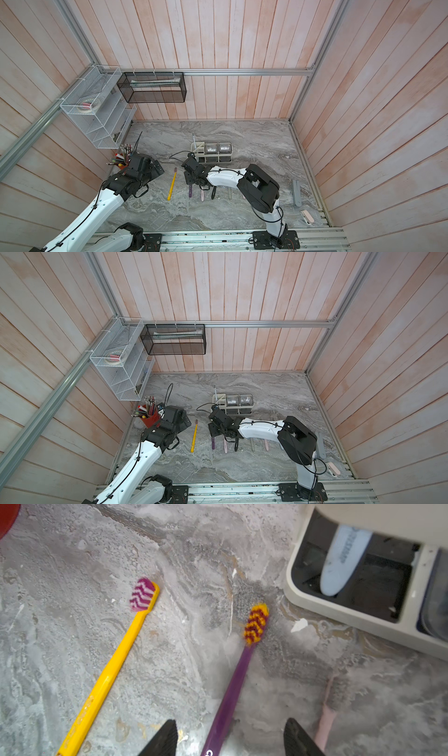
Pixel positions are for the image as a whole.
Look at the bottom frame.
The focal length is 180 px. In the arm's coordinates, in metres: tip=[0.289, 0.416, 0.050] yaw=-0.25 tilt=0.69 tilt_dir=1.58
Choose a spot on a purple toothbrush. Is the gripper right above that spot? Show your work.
Purple toothbrush: at (232, 689)
Where the gripper would land: (242, 714)
Offset right in the image ≈ -0.007 m
Offset up in the image ≈ 0.017 m
Image right, in the arm's axes = (cos(yaw), sin(yaw)) = (cos(-0.25), sin(-0.25)) = (0.969, -0.247)
Image up, in the arm's axes = (-sin(yaw), cos(yaw)) = (0.247, 0.969)
Move = offset right × image right + offset up × image up = -0.007 × (0.969, -0.247) + 0.017 × (0.247, 0.969) = (-0.003, 0.018) m
Goal = tip + move = (0.289, 0.416) + (-0.003, 0.018) = (0.286, 0.434) m
Distance to move = √((-0.003)² + 0.018²) = 0.018 m
Lined up (within 0.02 m)? 0.018 < 0.02, so yes
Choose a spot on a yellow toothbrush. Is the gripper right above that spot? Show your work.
Yellow toothbrush: at (103, 683)
Where the gripper would land: (242, 714)
Offset right in the image ≈ -0.110 m
Offset up in the image ≈ 0.018 m
Image right, in the arm's axes = (cos(yaw), sin(yaw)) = (cos(-0.25), sin(-0.25)) = (0.969, -0.247)
Image up, in the arm's axes = (-sin(yaw), cos(yaw)) = (0.247, 0.969)
Move = offset right × image right + offset up × image up = -0.110 × (0.969, -0.247) + 0.018 × (0.247, 0.969) = (-0.102, 0.045) m
Goal = tip + move = (0.289, 0.416) + (-0.102, 0.045) = (0.187, 0.461) m
Distance to move = √((-0.102)² + 0.045²) = 0.111 m
Lined up (within 0.02 m)? 0.111 ≥ 0.02, so no
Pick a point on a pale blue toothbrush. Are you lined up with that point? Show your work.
Pale blue toothbrush: at (343, 559)
Where the gripper would land: (242, 714)
Offset right in the image ≈ 0.059 m
Offset up in the image ≈ 0.083 m
Image right, in the arm's axes = (cos(yaw), sin(yaw)) = (cos(-0.25), sin(-0.25)) = (0.969, -0.247)
Image up, in the arm's axes = (-sin(yaw), cos(yaw)) = (0.247, 0.969)
Move = offset right × image right + offset up × image up = 0.059 × (0.969, -0.247) + 0.083 × (0.247, 0.969) = (0.078, 0.066) m
Goal = tip + move = (0.289, 0.416) + (0.078, 0.066) = (0.367, 0.482) m
Distance to move = √(0.078² + 0.066²) = 0.102 m
Lined up (within 0.02 m)? 0.102 ≥ 0.02, so no
